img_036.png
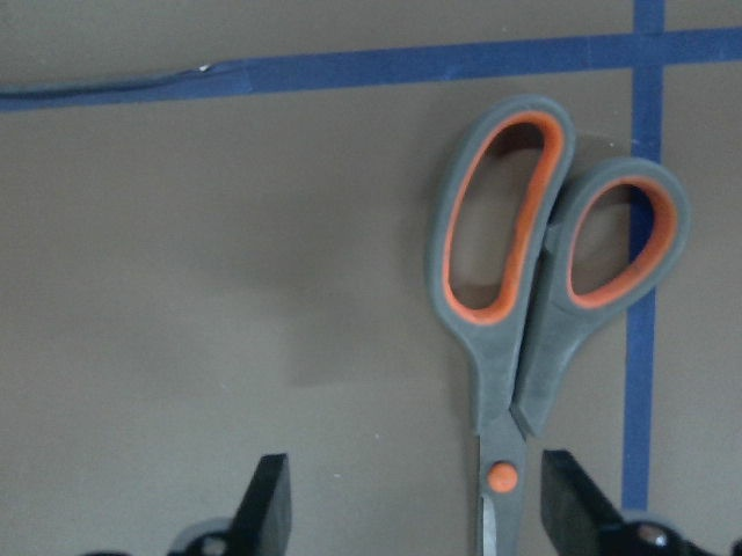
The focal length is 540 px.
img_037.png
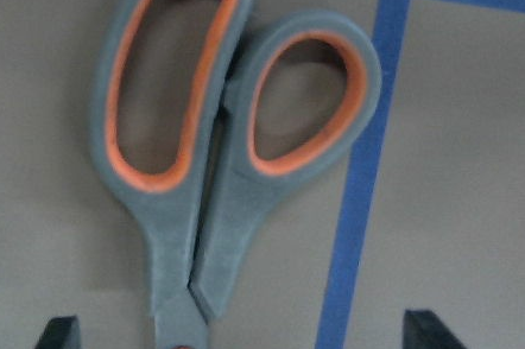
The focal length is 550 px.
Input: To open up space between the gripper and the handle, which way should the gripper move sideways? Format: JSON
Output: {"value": "right"}
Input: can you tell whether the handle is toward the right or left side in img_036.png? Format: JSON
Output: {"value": "right"}
